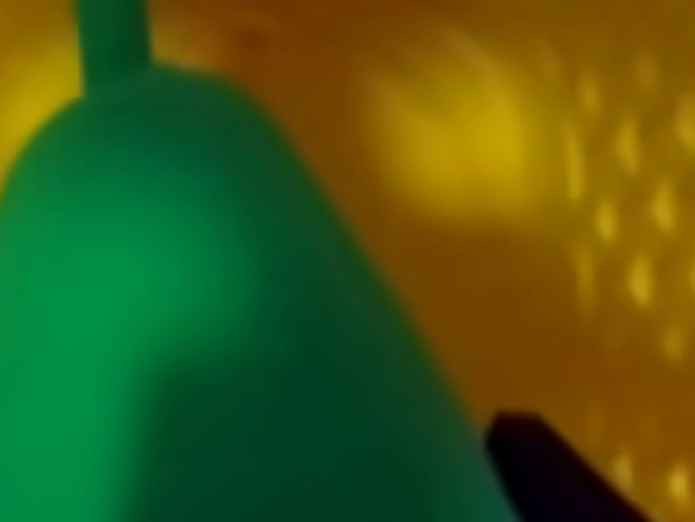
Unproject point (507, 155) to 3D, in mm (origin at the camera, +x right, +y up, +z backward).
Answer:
(36, 23, -271)

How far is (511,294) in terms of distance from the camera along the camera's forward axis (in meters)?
0.271

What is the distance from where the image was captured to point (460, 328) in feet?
0.890

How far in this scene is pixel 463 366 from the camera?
27.1 cm

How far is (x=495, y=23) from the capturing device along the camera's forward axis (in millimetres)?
261

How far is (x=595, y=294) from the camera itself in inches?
10.22

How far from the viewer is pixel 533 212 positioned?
0.270 meters

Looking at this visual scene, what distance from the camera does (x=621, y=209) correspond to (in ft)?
0.813

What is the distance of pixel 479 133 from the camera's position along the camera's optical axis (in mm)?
272

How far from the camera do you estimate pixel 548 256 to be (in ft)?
0.882
